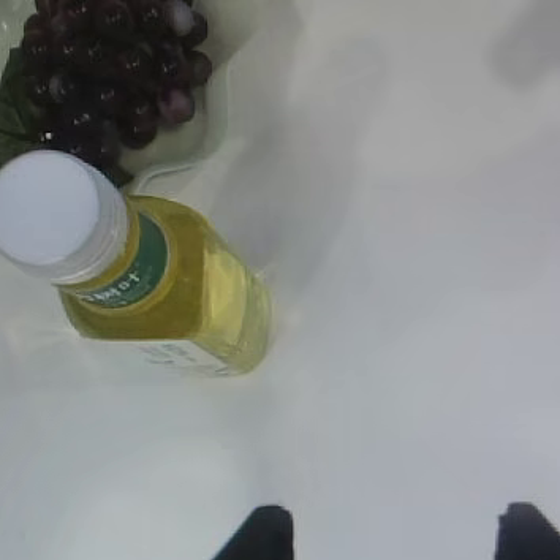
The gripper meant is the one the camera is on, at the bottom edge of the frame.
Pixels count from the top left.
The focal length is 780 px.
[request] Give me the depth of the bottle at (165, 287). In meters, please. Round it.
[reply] 0.31
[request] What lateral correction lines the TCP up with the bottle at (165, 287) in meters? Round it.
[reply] 0.09 left
